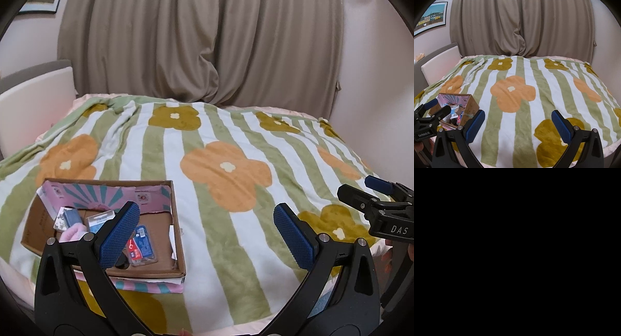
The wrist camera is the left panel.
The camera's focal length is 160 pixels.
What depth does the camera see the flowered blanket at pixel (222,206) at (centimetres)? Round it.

about 37 cm

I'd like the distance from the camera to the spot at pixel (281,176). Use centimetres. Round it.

about 47 cm

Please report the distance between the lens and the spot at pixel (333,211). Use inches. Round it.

about 14 in

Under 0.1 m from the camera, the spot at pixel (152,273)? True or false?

false

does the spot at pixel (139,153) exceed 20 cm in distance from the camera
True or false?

true

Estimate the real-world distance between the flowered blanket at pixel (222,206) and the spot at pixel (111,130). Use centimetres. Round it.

about 47 cm

